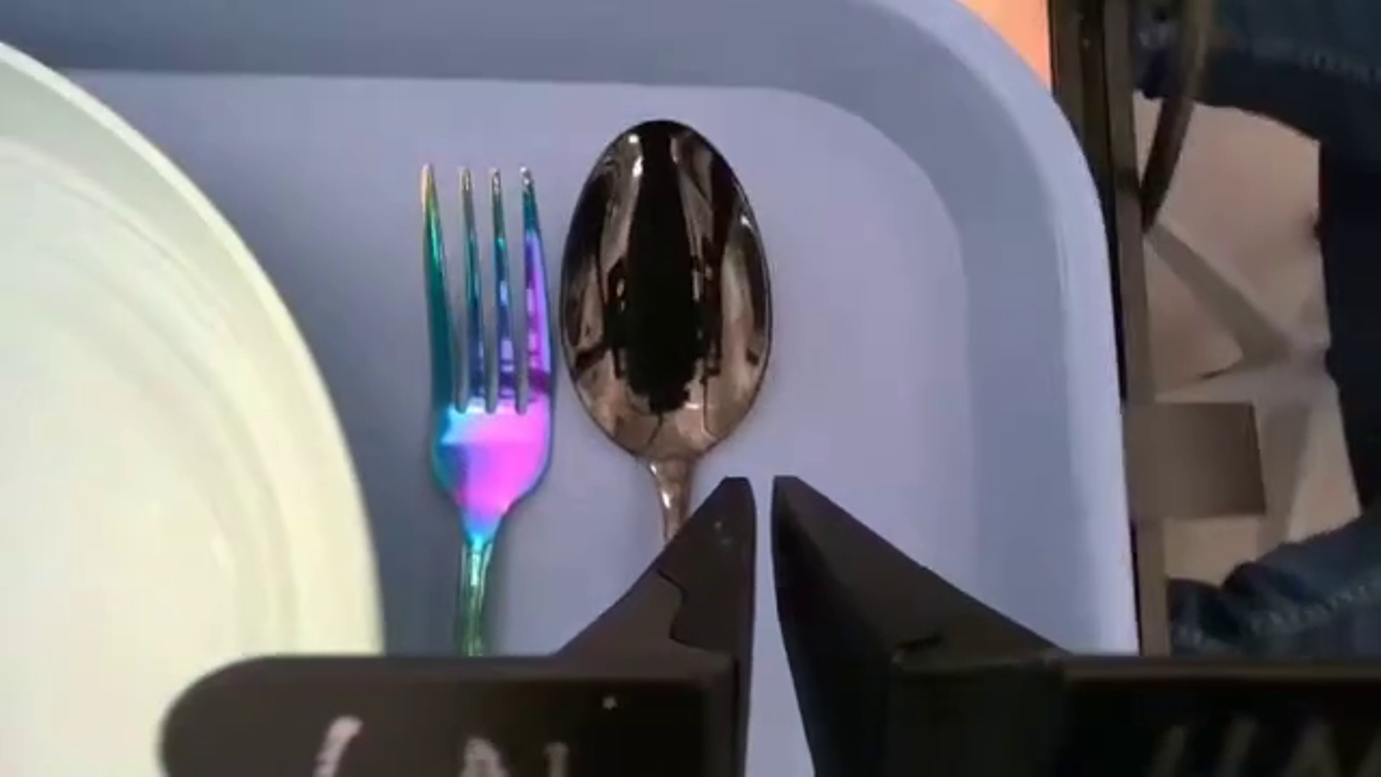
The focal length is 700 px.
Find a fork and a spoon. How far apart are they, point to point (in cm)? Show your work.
Fork: pixel (486, 326), depth ≈ 15.3 cm
Spoon: pixel (663, 268), depth ≈ 14.1 cm
Difference across the image ≈ 4.1 cm
Depth difference = 15.3 - 14.1 = 1.2 cm
Distance = sqrt(difference across the image^2 + depth difference^2) = sqrt(4.1^2 + 1.2^2) = 4.3 cm
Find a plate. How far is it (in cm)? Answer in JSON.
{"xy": [188, 560], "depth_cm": 13.9}
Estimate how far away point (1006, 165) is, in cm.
14.3
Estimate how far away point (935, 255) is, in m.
0.156
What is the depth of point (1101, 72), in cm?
16.3
